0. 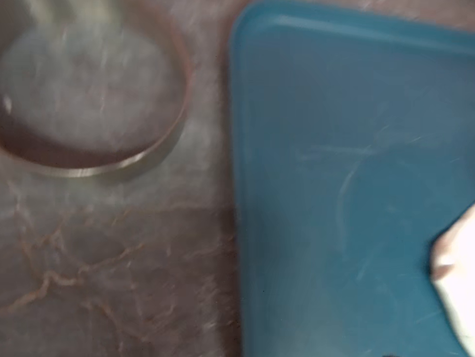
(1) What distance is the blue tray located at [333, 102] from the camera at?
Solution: It's about 187 millimeters away.
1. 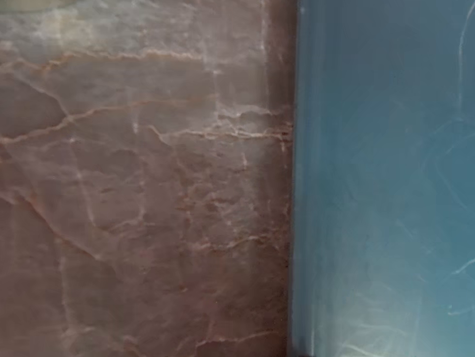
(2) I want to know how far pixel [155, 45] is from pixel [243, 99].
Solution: That's roughly 28 millimeters.
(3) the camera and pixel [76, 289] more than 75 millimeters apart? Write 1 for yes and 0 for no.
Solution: 1
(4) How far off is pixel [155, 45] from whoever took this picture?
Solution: Depth: 100 millimeters.
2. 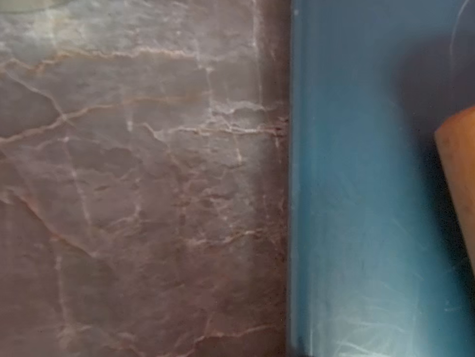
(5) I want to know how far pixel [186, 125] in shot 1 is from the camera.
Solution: I'd say 99 millimeters.
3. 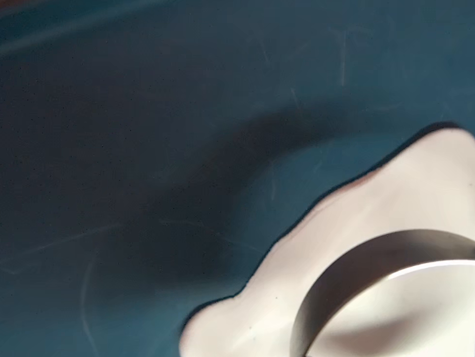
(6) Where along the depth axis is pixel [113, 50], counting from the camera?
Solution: 145 millimeters from the camera.
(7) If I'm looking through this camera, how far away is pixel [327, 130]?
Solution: Around 140 millimeters.
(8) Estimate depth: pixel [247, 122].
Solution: Pixel [247, 122] sits about 142 millimeters away.
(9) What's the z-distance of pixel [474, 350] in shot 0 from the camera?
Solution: Approximately 159 millimeters.
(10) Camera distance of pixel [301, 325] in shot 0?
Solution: Pixel [301, 325] in shot 0 sits about 153 millimeters away.
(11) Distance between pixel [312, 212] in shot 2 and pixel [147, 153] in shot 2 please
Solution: I'd say 50 millimeters.
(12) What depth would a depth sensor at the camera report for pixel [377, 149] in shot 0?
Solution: About 184 millimeters from the camera.
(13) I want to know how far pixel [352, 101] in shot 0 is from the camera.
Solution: Looks like 189 millimeters.
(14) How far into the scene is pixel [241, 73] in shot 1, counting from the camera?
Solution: Pixel [241, 73] in shot 1 sits about 100 millimeters away.
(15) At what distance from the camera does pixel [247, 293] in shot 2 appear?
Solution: About 98 millimeters from the camera.
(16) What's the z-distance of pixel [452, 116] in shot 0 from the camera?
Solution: About 201 millimeters from the camera.
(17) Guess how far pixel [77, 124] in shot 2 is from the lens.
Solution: 99 millimeters.
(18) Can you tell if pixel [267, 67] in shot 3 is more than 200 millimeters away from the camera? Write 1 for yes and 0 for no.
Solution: 0
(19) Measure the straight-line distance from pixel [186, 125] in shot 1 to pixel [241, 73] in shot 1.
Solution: It's about 22 millimeters.
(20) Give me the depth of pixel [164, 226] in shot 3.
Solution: The depth is 145 millimeters.
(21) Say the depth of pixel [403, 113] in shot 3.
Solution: Pixel [403, 113] in shot 3 sits about 138 millimeters away.
